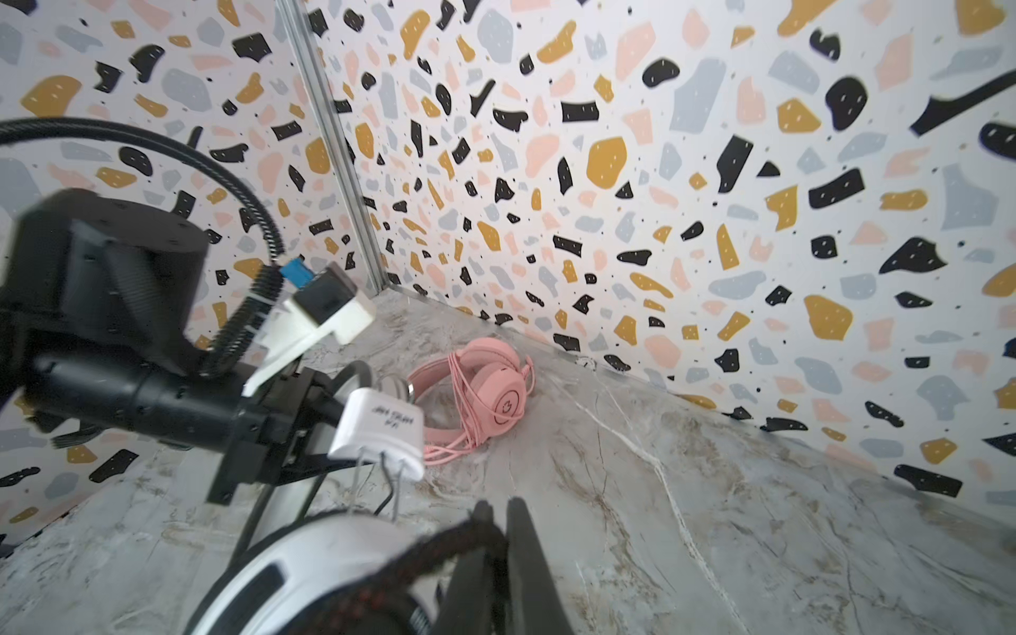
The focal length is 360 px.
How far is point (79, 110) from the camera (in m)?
0.49
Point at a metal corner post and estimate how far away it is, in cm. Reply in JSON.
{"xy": [305, 67], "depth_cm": 67.7}
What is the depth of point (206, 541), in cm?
47.4
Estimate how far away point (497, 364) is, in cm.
53.4
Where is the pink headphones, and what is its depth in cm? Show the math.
Pixel: (488, 373)
Edges: (450, 354), (490, 437)
Span in the image = sqrt((490 - 450)^2 + (437 - 354)^2) = 92 px
Real span ≈ 14.4 cm
Depth = focal length * real span / span in the image = 360 * 14.4 / 92 = 56.3 cm
